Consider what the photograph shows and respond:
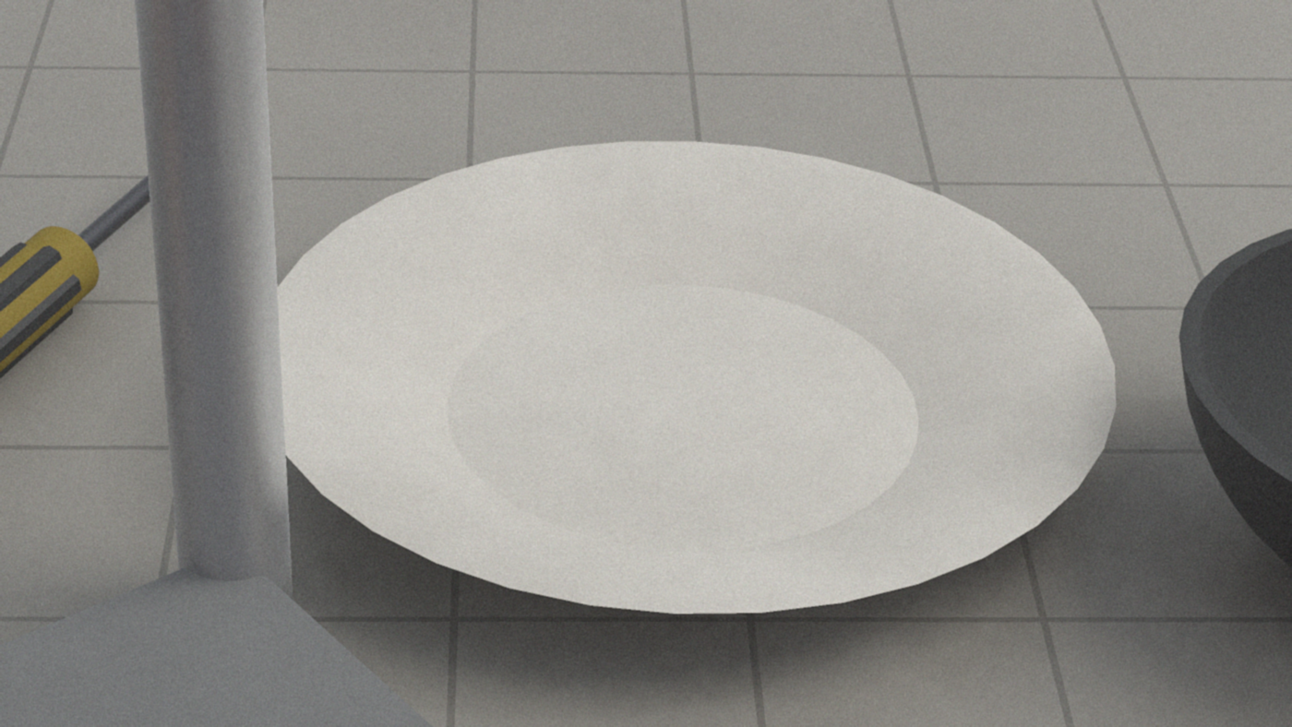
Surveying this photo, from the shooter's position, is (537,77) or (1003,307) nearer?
(1003,307)

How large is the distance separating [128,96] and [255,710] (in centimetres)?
21.0

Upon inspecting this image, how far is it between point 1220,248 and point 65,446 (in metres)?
0.218

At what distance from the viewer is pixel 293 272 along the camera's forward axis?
0.481m

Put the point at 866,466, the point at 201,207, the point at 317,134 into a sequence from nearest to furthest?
1. the point at 201,207
2. the point at 866,466
3. the point at 317,134

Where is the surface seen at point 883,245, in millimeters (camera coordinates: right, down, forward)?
(43, -21, 503)

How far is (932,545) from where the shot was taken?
1.391 ft

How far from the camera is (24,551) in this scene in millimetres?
440

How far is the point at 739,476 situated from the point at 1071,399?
56 mm

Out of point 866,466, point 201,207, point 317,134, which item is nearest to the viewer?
point 201,207

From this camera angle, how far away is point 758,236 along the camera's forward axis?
0.509m

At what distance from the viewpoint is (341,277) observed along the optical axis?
1.587ft

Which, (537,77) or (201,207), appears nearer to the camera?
(201,207)

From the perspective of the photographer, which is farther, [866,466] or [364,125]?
[364,125]

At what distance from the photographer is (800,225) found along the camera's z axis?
1.672ft

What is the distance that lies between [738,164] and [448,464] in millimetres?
99

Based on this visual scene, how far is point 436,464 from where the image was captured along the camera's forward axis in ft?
1.475

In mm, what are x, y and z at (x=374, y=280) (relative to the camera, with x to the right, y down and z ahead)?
(-47, -15, 486)

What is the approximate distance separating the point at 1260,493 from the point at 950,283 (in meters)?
0.095

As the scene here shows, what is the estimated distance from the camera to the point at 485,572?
1.353 ft

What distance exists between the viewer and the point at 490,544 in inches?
16.64

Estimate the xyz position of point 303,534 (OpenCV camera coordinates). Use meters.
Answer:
(-0.055, 0.027, 0.446)

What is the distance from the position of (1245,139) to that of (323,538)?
22.3cm
